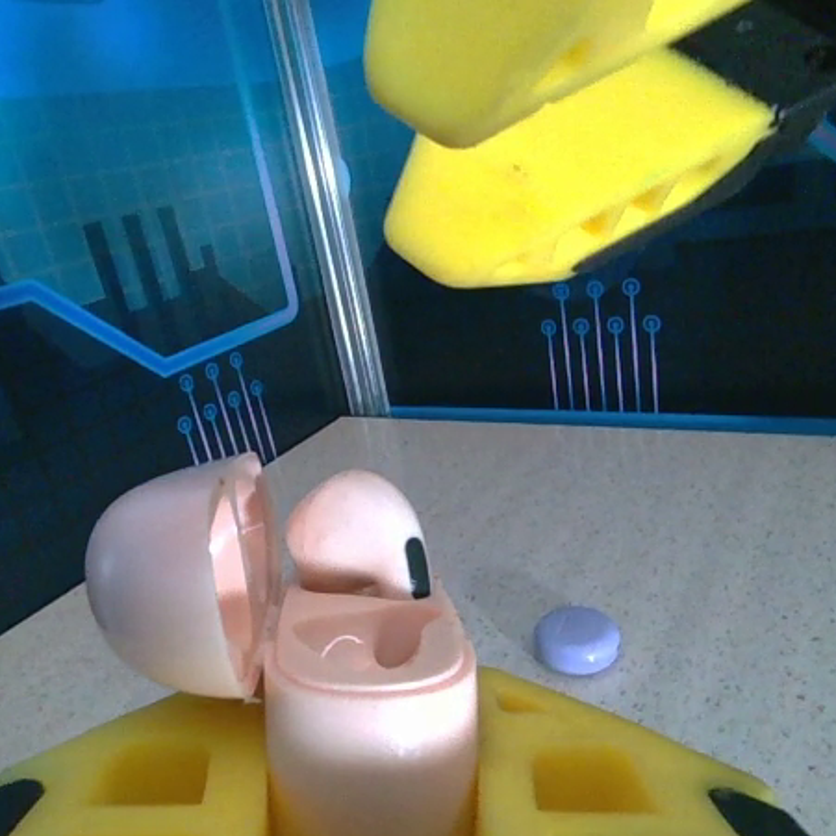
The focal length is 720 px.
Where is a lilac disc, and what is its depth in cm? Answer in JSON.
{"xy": [581, 640], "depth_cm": 40.9}
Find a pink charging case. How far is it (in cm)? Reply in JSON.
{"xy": [367, 744], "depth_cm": 5.9}
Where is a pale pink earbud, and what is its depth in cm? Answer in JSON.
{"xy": [354, 534], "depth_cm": 8.4}
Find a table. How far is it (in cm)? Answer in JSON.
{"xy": [772, 538], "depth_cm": 49.5}
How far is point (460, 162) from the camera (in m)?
0.11
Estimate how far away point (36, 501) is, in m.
0.61
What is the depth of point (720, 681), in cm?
38.5
